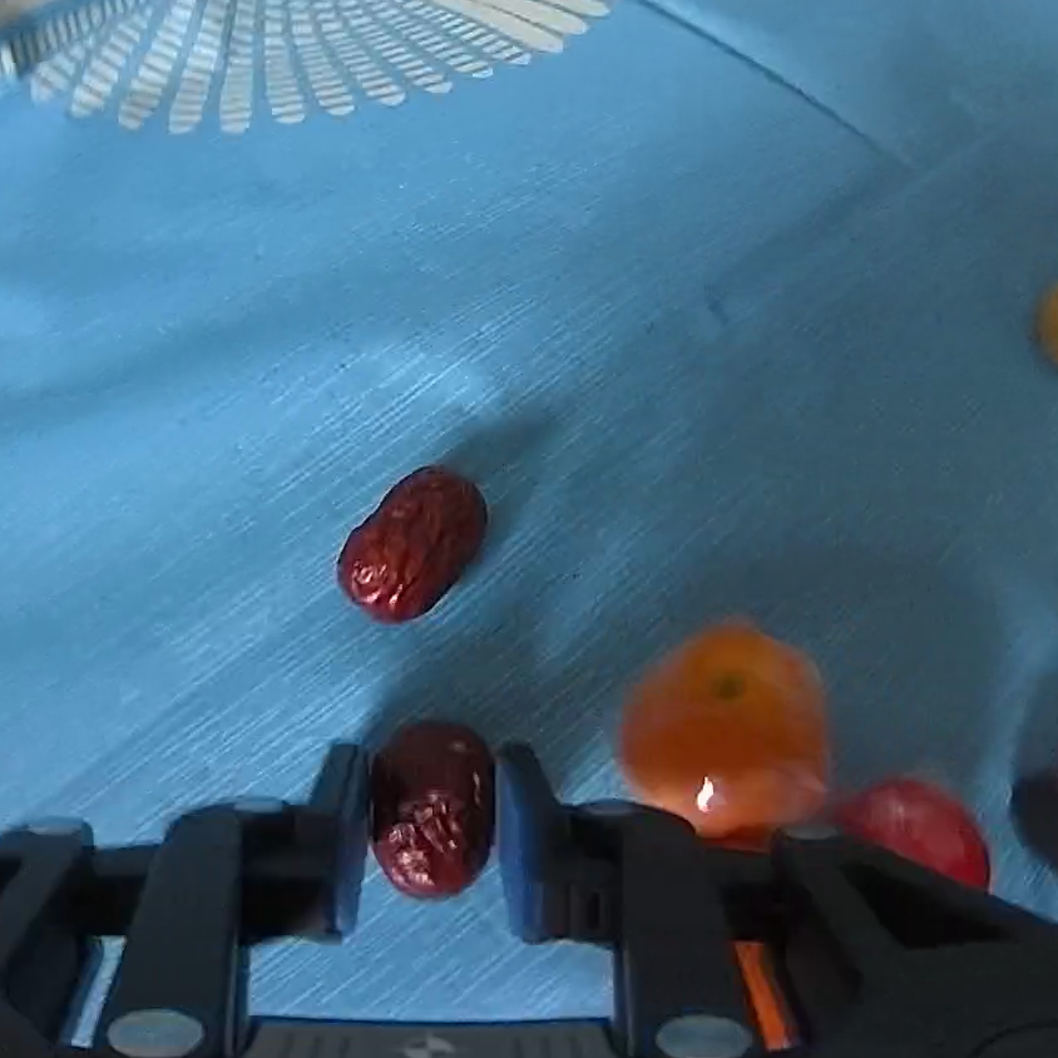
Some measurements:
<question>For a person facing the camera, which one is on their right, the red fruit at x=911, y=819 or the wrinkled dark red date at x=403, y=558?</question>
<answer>The wrinkled dark red date</answer>
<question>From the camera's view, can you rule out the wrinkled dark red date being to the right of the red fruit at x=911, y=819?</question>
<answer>Yes</answer>
